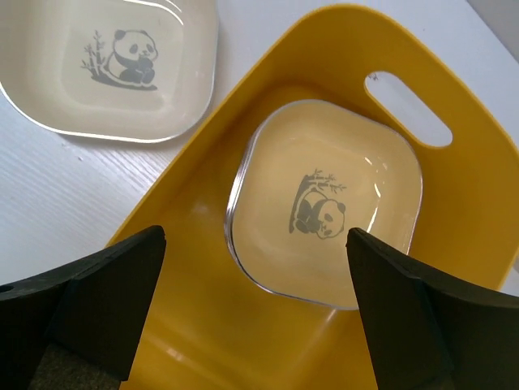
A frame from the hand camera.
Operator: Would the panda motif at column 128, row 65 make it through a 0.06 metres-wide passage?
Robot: yes
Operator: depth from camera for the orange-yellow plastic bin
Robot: about 0.274 metres
